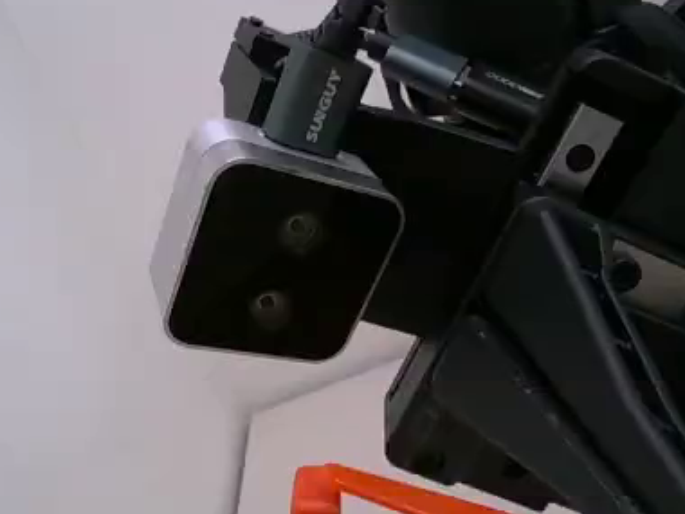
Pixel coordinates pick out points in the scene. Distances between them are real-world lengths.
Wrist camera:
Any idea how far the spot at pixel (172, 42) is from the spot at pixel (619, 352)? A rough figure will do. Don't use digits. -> Eight hundred twenty-five millimetres.
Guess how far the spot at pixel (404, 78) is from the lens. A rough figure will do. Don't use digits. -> One hundred eighty-four millimetres.
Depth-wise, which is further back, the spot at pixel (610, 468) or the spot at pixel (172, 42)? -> The spot at pixel (172, 42).
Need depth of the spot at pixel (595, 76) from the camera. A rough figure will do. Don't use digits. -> One hundred forty-two millimetres.
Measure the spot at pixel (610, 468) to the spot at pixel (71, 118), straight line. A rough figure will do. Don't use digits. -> Eight hundred eighty-three millimetres.
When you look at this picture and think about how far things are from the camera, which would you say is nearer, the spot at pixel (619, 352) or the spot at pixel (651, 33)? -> The spot at pixel (619, 352).
